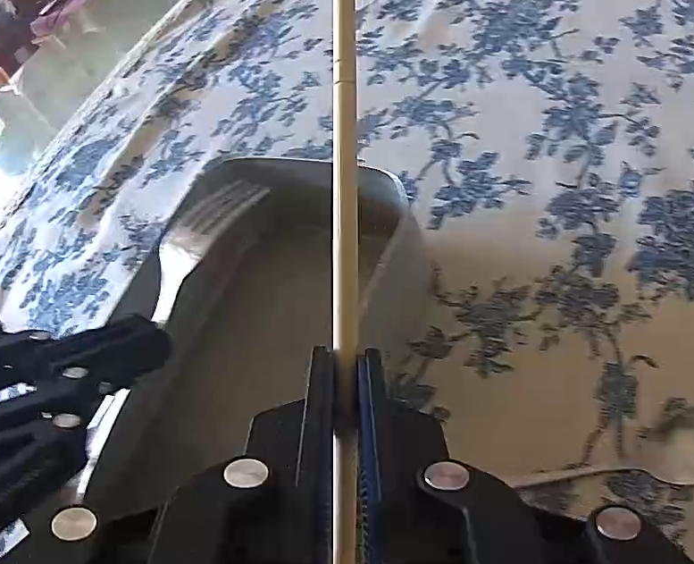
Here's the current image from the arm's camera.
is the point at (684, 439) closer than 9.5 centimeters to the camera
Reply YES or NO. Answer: NO.
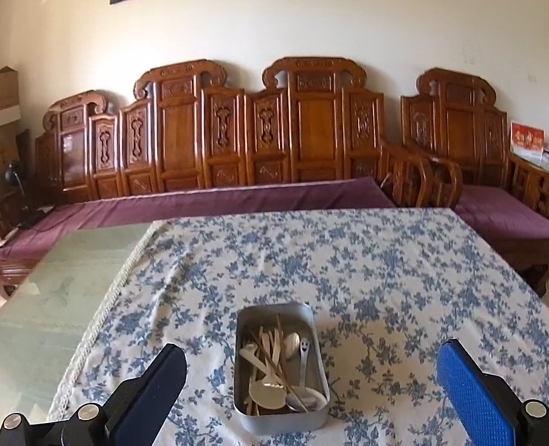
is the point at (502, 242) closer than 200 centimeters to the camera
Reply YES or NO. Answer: YES.
